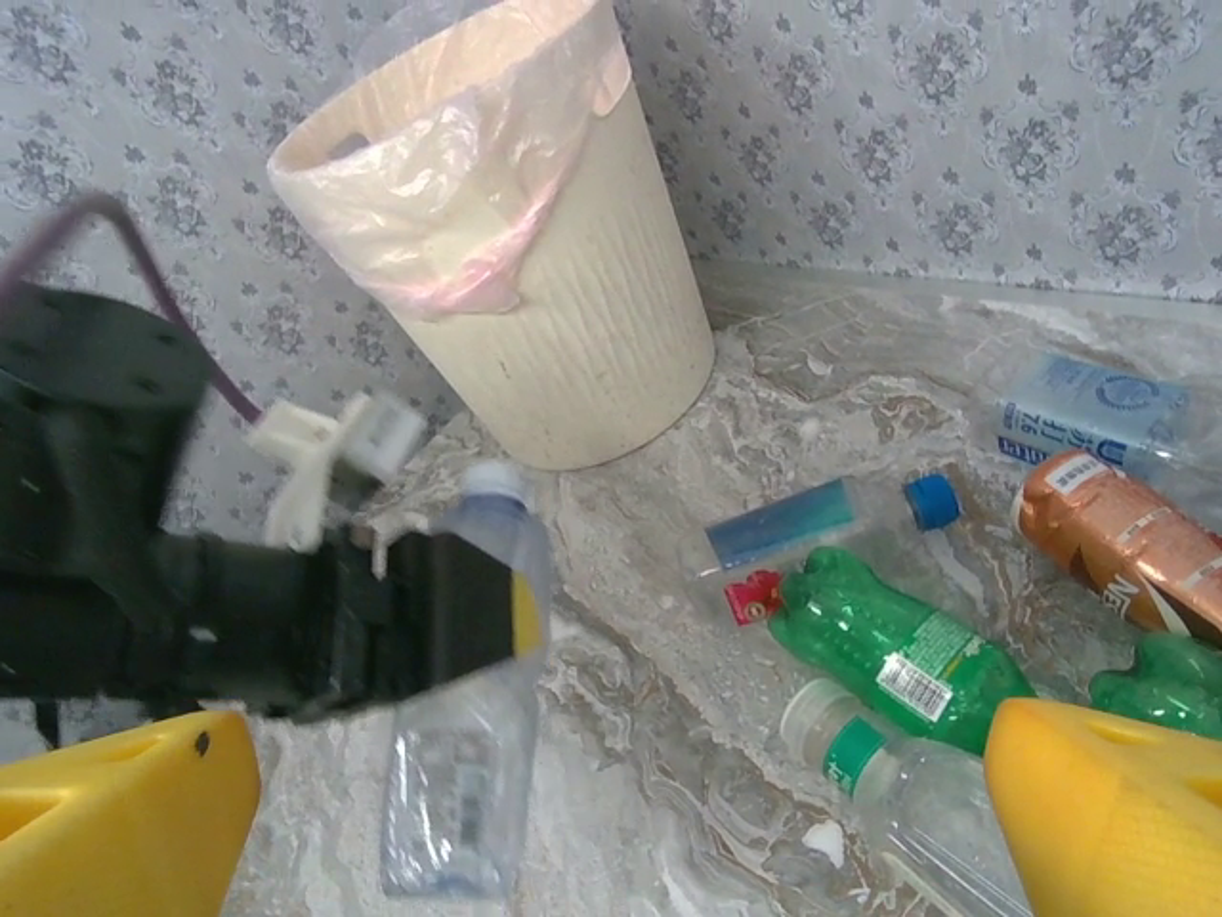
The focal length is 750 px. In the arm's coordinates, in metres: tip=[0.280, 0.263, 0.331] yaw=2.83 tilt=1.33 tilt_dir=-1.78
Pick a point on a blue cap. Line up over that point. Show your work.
Blue cap: pixel (932, 503)
Where the gripper would land: below the picture
Gap right in the picture ≈ 0.087 m
Gap up in the picture ≈ 0.259 m
Picture right, in the arm's axes = (cos(yaw), sin(yaw)) = (cos(2.83), sin(2.83)) = (-0.952, 0.307)
Picture up, in the arm's axes = (-sin(yaw), cos(yaw)) = (-0.307, -0.952)
Move = gap right × picture right + gap up × picture up = 0.087 × (-0.952, 0.307) + 0.259 × (-0.307, -0.952) = (-0.162, -0.220) m
New position = tip + move = (0.280, 0.263) + (-0.162, -0.220) = (0.118, 0.043) m
Length of the move = √((-0.162)² + (-0.220)²) = 0.273 m
Already lined up (within 0.02 m)? 0.273 ≥ 0.02, so no
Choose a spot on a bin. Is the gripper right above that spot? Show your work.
Bin: pixel (537, 289)
Where the gripper would land: below the picture
Gap right in the picture ≈ -0.104 m
Gap up in the picture ≈ 0.407 m
Picture right, in the arm's axes = (cos(yaw), sin(yaw)) = (cos(2.83), sin(2.83)) = (-0.952, 0.307)
Picture up, in the arm's axes = (-sin(yaw), cos(yaw)) = (-0.307, -0.952)
Move = gap right × picture right + gap up × picture up = -0.104 × (-0.952, 0.307) + 0.407 × (-0.307, -0.952) = (-0.026, -0.419) m
New position = tip + move = (0.280, 0.263) + (-0.026, -0.419) = (0.254, -0.156) m
Length of the move = √((-0.026)² + (-0.419)²) = 0.420 m
Lined up (within 0.02 m)? 0.420 ≥ 0.02, so no
